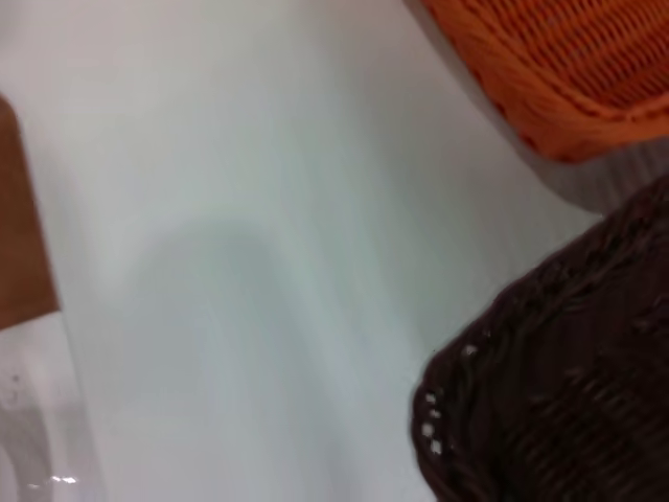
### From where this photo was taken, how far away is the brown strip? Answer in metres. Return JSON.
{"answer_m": 0.329}

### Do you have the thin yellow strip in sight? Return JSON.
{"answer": false}

